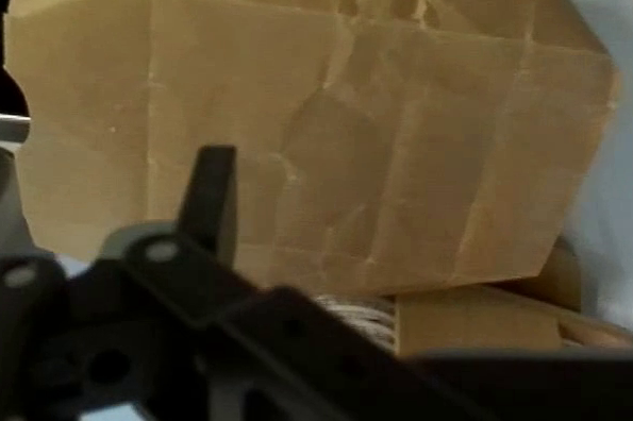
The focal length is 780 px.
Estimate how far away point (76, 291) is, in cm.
11.3
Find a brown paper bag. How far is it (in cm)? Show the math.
Pixel: (379, 52)
Edge pixels: (30, 114), (613, 105)
Apparent size = √((613 - 30)² + (114 - 105)²) = 583 px
Physical size ≈ 23.8 cm
Depth = focal length · physical size / apparent size = 780 · 23.8 / 583 = 31.8 cm
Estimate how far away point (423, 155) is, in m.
0.331
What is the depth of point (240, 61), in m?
0.313
